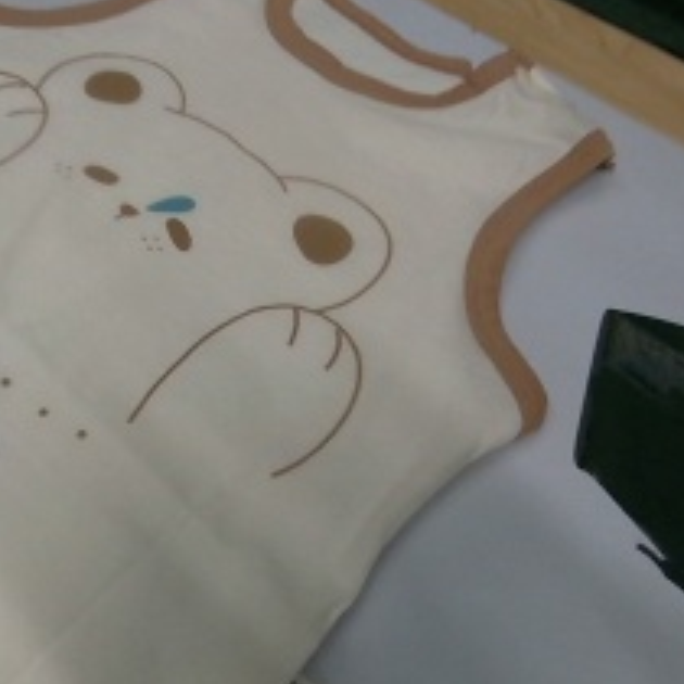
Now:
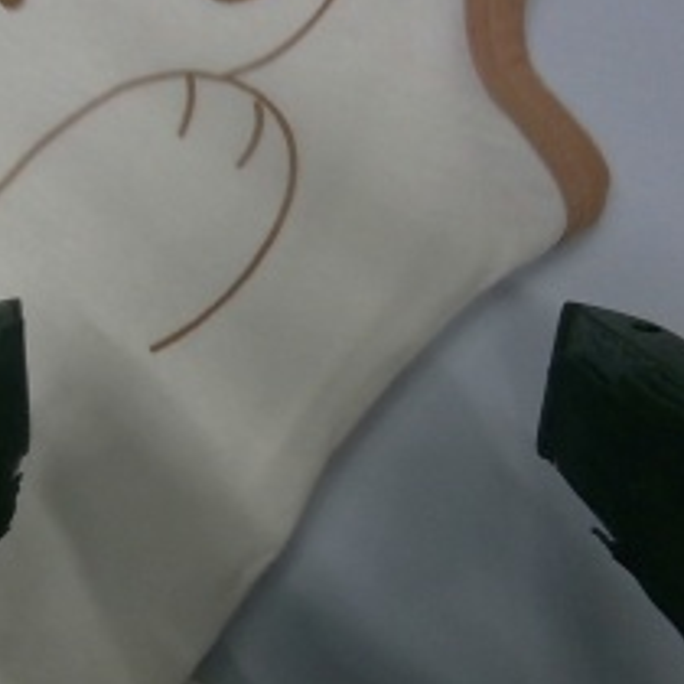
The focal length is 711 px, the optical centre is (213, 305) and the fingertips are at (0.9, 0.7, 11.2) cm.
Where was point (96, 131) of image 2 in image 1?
[237, 336]
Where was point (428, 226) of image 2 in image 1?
[440, 418]
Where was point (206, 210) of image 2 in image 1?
[306, 393]
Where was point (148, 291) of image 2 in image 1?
[270, 439]
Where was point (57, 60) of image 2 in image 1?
[212, 288]
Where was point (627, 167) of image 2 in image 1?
[558, 397]
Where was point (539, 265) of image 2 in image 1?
[505, 450]
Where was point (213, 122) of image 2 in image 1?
[310, 339]
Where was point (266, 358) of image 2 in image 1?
[342, 488]
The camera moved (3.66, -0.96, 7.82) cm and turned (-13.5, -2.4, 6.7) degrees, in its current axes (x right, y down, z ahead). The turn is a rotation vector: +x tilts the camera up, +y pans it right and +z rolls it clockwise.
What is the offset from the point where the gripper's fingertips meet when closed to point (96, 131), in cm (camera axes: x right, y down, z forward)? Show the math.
In image 1: (237, 336)
Lens distortion: small
Without the rotation = (237, 336) rotated by (13.5, 2.4, -6.7) degrees = (261, 162)
Disparity in x = 261 - 96 = 165 px
Pixels from centre = 261 - 213 = 48 px
Depth = (focal length * move right - pixels from centre * move ahead) / disparity = (711 * 3.66 - 48 * 7.82) / 165 = (2602.26 - 375.36) / 165 = 2226.9 / 165 = 13.5 cm
Right of the camera = (x - centre x) * depth / focal length = (96 - 213) * 13.5 / 711 = -2.2 cm
Down from the camera = (y - centre y) * depth / focal length = (131 - 305) * 13.5 / 711 = -3.3 cm
Offset = (right, down, depth) - fingertips = (-2.2, -3.3, 13.5) - (0.9, 0.7, 11.2) = (-3.1, -4.0, 2.3) cm
Between the fingers? no
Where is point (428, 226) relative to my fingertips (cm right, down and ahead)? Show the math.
In image 1: (440, 418)
Lens distortion: small
Without the rotation = (440, 418) rotated by (13.5, 2.4, -6.7) degrees = (474, 221)
Disparity in x = 474 - 428 = 46 px
Pixels from centre = 474 - 213 = 261 px
Depth = (focal length * move right - pixels from centre * move ahead) / disparity = (711 * 3.66 - 261 * 7.82) / 46 = (2602.26 - 2041.02) / 46 = 561.24 / 46 = 12.2 cm
Right of the camera = (x - centre x) * depth / focal length = (428 - 213) * 12.2 / 711 = 3.7 cm
Down from the camera = (y - centre y) * depth / focal length = (226 - 305) * 12.2 / 711 = -1.4 cm
Offset = (right, down, depth) - fingertips = (3.7, -1.4, 12.2) - (0.9, 0.7, 11.2) = (2.8, -2.1, 1.0) cm
Between the fingers? no
